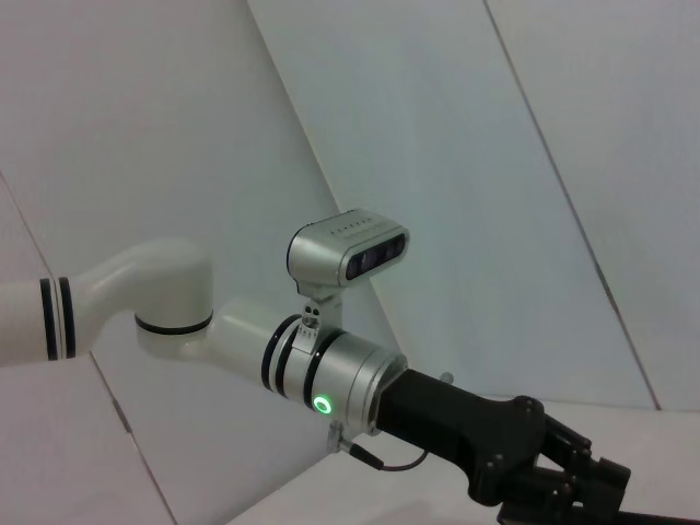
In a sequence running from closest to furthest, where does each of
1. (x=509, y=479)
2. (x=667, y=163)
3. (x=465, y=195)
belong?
(x=509, y=479) < (x=667, y=163) < (x=465, y=195)

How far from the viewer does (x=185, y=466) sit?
0.82 meters

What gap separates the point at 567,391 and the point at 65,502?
22.59 inches

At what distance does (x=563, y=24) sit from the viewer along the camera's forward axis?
565 millimetres

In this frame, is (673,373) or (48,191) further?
(48,191)

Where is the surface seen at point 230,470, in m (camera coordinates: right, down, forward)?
(-0.162, 0.262, 0.846)

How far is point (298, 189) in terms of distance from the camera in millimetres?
912

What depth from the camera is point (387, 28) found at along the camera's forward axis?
726 millimetres

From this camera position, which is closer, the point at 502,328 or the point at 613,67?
the point at 613,67

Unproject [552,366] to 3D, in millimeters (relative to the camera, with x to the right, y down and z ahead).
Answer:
(207, 109, 707)

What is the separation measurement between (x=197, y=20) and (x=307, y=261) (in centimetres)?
57.7

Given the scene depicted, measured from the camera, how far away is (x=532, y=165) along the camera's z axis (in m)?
0.64

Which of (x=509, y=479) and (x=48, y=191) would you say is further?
(x=48, y=191)

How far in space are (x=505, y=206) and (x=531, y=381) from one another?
0.674ft

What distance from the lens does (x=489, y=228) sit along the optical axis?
70.8 cm

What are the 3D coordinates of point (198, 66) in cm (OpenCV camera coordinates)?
(-20.7, -25.8, 86.7)

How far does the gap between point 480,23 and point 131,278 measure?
1.312 feet

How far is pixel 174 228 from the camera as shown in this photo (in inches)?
33.00

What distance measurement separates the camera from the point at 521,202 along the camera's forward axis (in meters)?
0.66

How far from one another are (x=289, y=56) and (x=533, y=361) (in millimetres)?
499

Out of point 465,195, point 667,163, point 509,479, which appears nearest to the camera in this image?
point 509,479

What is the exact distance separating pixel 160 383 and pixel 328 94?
1.369 ft

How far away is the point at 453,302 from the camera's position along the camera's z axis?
80.2 centimetres
